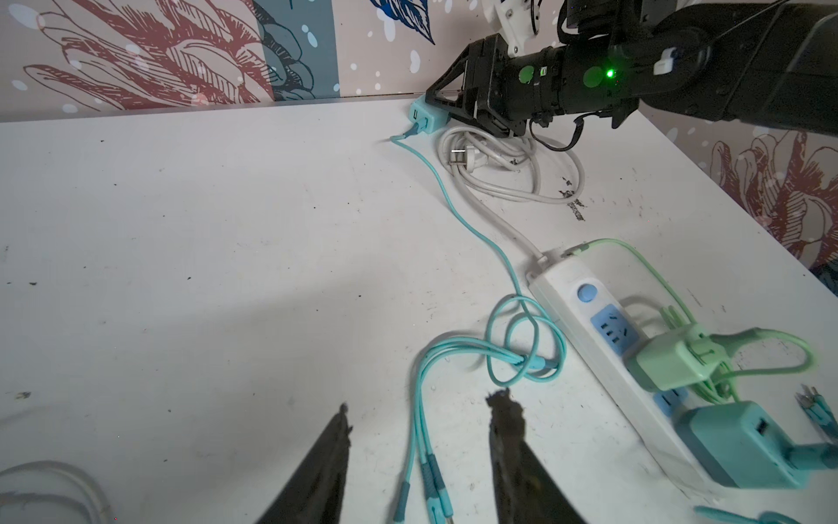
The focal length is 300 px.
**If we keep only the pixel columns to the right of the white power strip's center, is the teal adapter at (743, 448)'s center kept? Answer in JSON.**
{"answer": "yes"}

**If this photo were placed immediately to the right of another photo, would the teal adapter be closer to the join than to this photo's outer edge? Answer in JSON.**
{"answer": "no"}

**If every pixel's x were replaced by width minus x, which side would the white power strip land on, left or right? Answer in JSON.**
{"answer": "left"}

